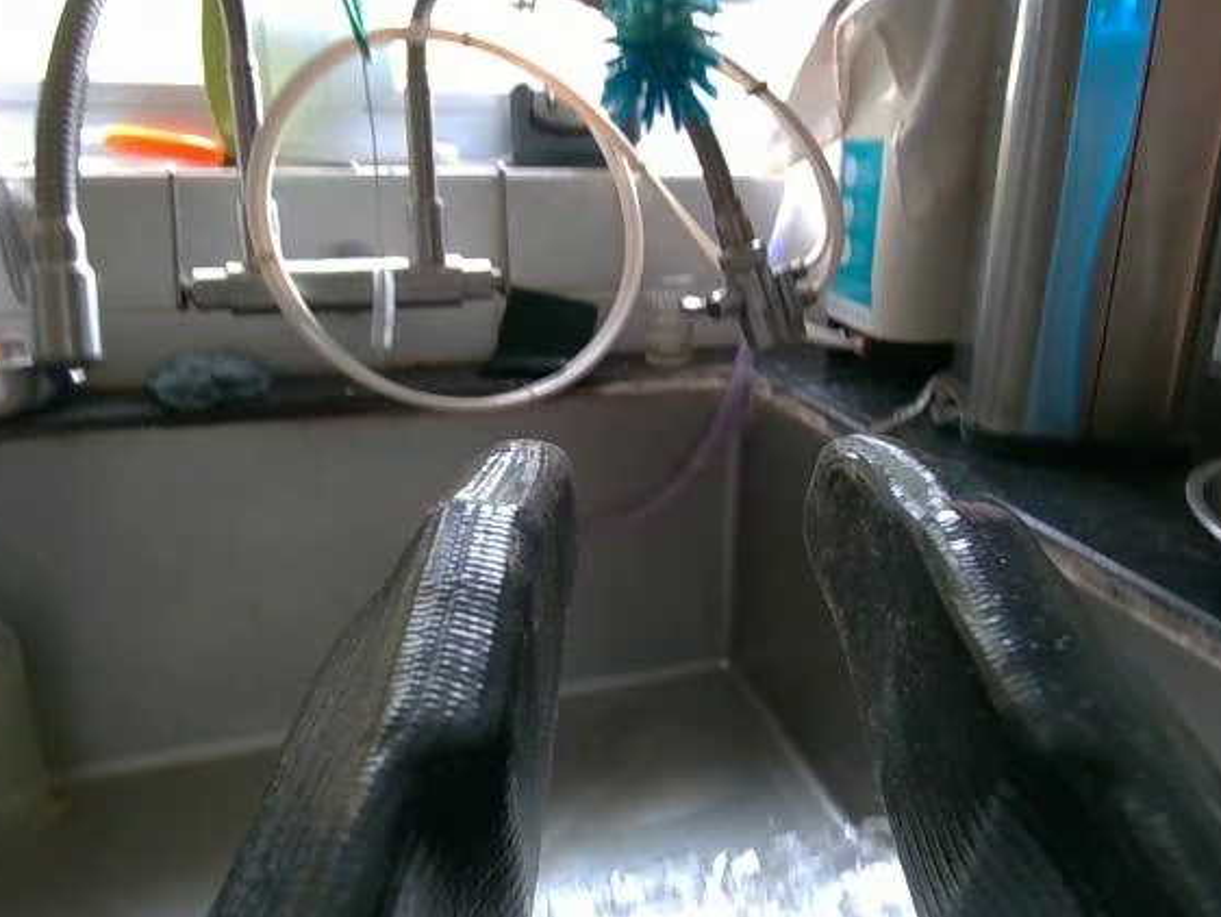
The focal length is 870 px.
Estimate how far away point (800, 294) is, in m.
0.461
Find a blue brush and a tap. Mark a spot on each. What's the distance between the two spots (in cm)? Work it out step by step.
Blue brush: at (663, 64), depth ≈ 38.8 cm
Tap: at (59, 270), depth ≈ 31.4 cm
Gap across the image ≈ 24.8 cm
Depth gap = 38.8 - 31.4 = 7.4 cm
Straight-line distance = √(gap across the image² + depth gap²) = √(24.8² + 7.4²) = 25.9 cm
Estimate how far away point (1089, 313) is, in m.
0.399
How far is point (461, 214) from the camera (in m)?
0.539
